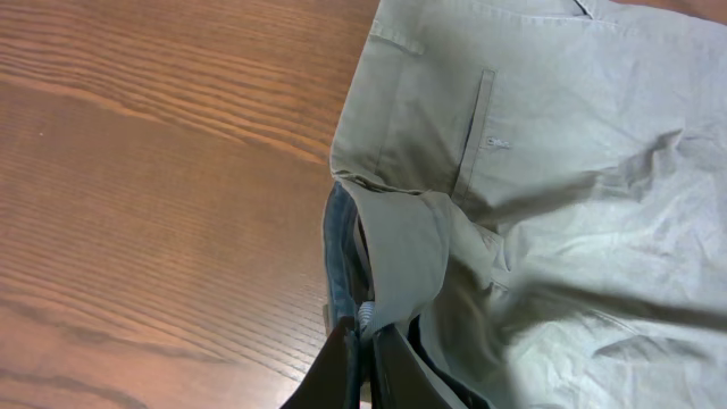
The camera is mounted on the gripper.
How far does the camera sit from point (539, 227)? Approximately 30.7 cm.
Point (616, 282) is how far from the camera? Depth: 30.1 cm.
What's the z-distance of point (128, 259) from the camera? Around 31.9 cm.
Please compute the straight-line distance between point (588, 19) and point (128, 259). roughly 46.6 cm
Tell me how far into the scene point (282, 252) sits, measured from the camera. 31.6 cm.
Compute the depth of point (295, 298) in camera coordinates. Depth: 31.0 cm.
